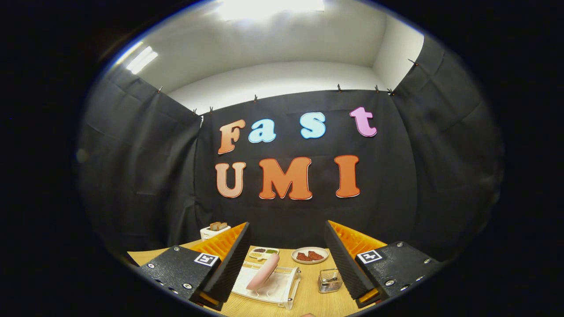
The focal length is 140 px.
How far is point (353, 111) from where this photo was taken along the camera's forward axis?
0.917 m

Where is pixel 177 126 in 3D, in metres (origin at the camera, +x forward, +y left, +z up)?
(0.915, 0.910, 0.366)

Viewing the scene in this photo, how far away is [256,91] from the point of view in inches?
55.09

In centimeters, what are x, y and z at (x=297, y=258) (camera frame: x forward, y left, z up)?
(56.9, -5.5, -53.5)

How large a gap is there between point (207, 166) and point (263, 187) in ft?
1.735

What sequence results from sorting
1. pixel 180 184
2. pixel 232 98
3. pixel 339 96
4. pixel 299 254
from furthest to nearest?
pixel 232 98
pixel 339 96
pixel 180 184
pixel 299 254

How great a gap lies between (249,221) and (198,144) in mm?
859

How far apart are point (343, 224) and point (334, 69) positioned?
2.016 m

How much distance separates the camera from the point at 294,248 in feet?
2.485

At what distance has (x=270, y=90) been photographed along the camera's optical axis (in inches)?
54.77

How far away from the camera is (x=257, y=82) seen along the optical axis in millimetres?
1471

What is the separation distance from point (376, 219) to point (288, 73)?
1948mm

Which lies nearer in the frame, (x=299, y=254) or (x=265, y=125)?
(x=299, y=254)

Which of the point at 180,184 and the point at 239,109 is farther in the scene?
the point at 239,109

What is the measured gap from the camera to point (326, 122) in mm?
924

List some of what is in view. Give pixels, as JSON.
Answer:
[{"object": "small shiny wire basket", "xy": [330, 281]}, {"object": "round pink plate", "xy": [263, 272]}, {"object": "clear see-through dish rack", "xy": [288, 291]}]

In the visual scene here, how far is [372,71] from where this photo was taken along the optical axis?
1.390 meters

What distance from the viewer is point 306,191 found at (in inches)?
32.87
